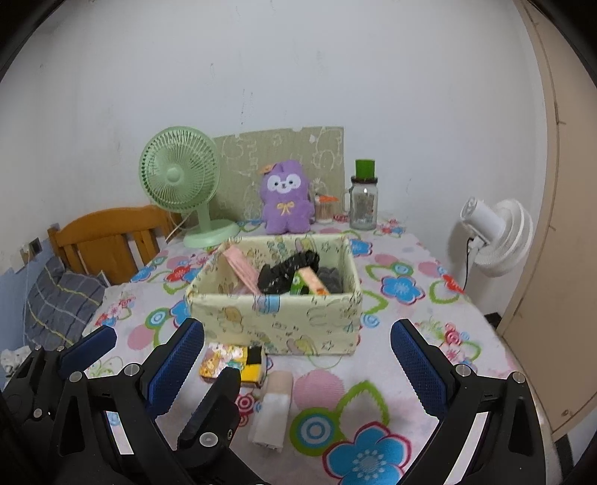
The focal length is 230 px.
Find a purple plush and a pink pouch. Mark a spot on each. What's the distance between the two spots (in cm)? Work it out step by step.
Purple plush: pixel (285, 197), depth ≈ 58.3 cm
Pink pouch: pixel (241, 266), depth ≈ 34.0 cm
Difference in the image plane ≈ 17.6 cm
Depth difference = 58.3 − 34.0 = 24.3 cm
Straight-line distance = √(difference in the image plane² + depth difference²) = √(17.6² + 24.3²) = 30.0 cm
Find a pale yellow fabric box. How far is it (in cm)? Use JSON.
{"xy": [275, 316], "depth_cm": 23.0}
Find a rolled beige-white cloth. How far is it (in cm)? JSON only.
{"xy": [272, 410], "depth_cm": 19.2}
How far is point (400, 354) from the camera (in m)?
0.095
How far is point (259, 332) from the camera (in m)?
0.245
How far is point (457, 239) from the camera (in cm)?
75.5
